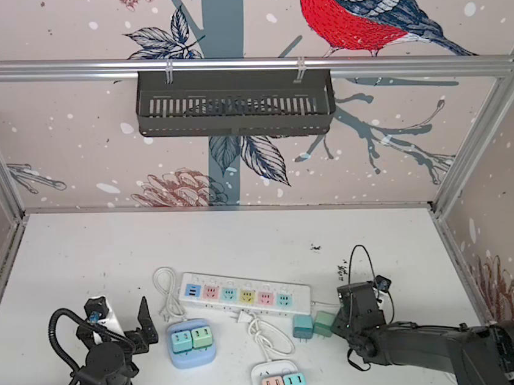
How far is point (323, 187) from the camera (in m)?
1.227
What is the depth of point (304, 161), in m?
1.165
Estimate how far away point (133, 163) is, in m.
1.161
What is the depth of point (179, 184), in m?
1.227
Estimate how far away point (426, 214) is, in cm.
122.9
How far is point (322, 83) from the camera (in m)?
0.946
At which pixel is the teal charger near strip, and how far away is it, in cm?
(303, 327), 97.0 cm
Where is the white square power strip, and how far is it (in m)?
(278, 384), 0.832 m
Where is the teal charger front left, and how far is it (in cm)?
(181, 340), 89.4 cm
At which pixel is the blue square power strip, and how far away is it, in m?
(202, 358), 0.931 m
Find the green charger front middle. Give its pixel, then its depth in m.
(199, 337), 0.904 m
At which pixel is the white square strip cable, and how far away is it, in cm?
(270, 339), 96.7 cm
